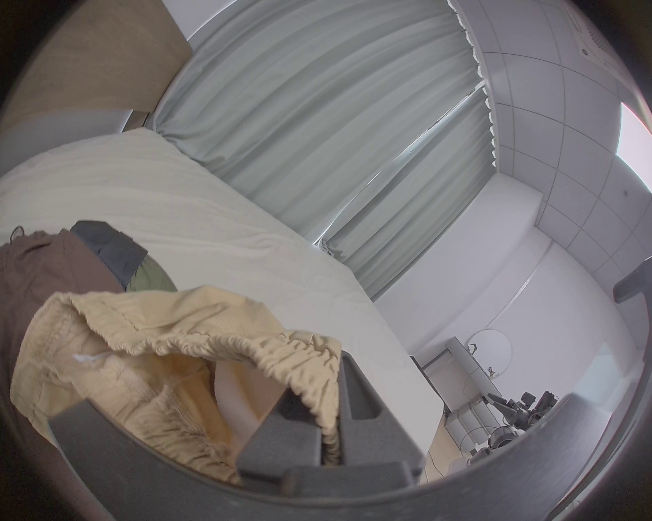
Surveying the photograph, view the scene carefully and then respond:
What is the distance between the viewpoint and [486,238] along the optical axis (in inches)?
67.31

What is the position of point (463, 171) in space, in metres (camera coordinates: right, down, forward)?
(1.570, -1.021, 1.551)

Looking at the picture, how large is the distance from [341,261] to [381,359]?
1127mm

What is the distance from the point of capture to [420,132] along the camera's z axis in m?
1.145

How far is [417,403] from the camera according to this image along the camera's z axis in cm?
60.9

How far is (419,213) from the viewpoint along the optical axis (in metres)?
1.740

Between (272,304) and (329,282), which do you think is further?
(329,282)

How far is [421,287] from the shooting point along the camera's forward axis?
6.760 ft

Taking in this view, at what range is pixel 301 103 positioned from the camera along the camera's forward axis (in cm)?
82.0

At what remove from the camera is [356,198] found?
137.1cm

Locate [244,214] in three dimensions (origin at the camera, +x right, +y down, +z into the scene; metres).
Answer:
(-0.404, -0.232, 0.810)

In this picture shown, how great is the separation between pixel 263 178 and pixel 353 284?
3.415 feet

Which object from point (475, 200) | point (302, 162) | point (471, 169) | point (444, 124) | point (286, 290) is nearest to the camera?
point (286, 290)

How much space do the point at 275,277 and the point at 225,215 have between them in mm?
340

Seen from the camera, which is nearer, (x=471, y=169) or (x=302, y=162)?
(x=302, y=162)

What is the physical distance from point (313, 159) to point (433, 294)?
198.1cm

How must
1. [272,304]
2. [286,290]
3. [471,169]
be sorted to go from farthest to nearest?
[471,169]
[286,290]
[272,304]

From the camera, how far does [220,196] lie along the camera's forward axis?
742mm

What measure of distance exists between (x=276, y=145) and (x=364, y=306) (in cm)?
120.1

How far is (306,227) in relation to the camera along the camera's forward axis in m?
1.379

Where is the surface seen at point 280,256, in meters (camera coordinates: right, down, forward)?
(-0.203, -0.021, 0.777)

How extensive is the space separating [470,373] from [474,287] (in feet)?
3.425

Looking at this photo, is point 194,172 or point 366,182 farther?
point 366,182
